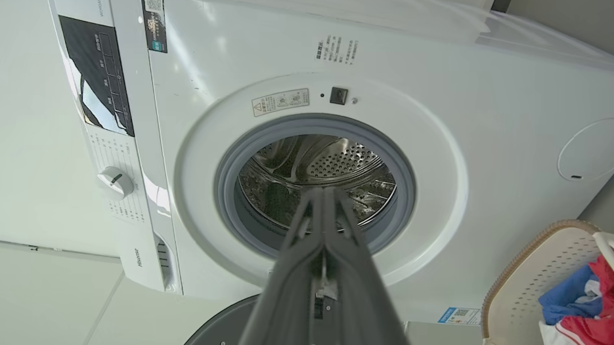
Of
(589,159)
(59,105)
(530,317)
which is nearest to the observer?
(589,159)

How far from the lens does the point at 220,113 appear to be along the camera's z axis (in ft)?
1.52

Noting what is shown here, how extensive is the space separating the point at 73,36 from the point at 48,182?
124.5 cm

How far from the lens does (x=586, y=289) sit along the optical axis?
1.522ft

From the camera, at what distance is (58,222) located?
1507 millimetres

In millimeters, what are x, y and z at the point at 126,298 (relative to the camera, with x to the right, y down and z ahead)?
(-836, 585, 1501)

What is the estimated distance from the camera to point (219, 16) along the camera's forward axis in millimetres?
374

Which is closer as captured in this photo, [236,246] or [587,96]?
[587,96]

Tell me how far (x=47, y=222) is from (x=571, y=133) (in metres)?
1.93

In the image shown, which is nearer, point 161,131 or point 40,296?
point 161,131

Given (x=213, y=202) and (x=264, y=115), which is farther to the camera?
(x=213, y=202)

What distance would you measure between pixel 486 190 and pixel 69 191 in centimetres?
155.6

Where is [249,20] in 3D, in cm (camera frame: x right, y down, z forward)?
(-6.5, -17.4, 37.4)

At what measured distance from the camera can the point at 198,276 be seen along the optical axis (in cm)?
66.1

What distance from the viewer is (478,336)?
0.80 metres

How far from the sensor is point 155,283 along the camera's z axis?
69.0 centimetres

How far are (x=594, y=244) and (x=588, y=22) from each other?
0.45 metres

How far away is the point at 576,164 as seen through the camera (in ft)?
1.54

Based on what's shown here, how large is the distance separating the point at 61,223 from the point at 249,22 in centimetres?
161.5

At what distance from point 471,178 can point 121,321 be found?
156.2 centimetres

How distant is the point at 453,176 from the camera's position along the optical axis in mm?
508

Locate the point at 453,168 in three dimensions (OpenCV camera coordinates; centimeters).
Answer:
(22.8, -0.7, 49.7)

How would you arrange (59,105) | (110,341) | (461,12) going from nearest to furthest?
(461,12) → (59,105) → (110,341)
